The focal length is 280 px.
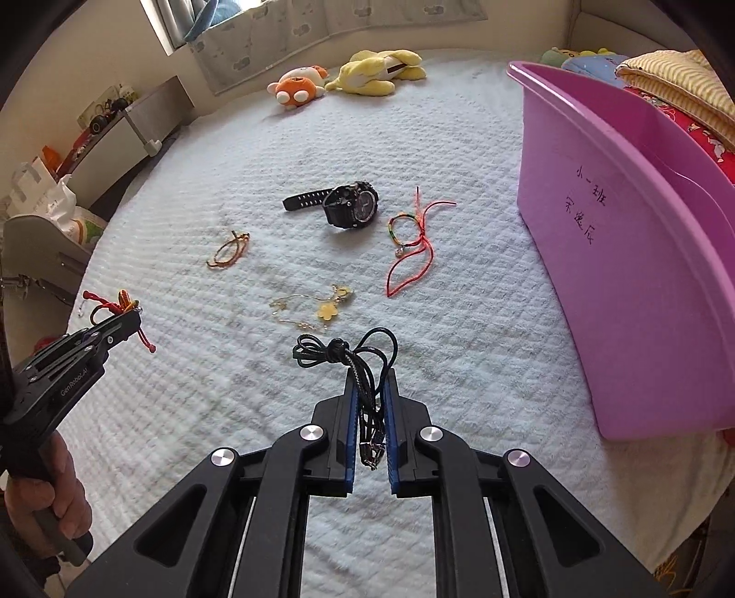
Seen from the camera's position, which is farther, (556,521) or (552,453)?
(552,453)

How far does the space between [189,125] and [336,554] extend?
1.383 m

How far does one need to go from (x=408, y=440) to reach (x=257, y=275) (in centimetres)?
29.6

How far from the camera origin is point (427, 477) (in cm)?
6.3

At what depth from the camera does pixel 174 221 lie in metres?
0.437

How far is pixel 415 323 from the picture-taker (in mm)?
257

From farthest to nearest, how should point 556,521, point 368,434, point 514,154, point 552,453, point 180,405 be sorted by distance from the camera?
point 514,154 → point 180,405 → point 552,453 → point 368,434 → point 556,521

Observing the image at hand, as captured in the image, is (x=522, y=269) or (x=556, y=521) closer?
(x=556, y=521)

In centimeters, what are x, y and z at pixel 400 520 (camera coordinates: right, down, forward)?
(2.5, 16.4, 18.1)

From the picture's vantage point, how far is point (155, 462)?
229mm

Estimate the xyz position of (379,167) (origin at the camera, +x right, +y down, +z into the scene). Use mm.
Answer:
(14, -216, 377)

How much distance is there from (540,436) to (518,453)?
0.175 metres

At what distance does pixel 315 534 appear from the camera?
0.182 metres

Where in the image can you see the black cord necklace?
[346, 352]

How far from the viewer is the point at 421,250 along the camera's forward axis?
0.289 metres

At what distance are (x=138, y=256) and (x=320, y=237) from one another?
0.418 m

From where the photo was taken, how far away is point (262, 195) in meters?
0.403

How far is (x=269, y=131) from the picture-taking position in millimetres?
528
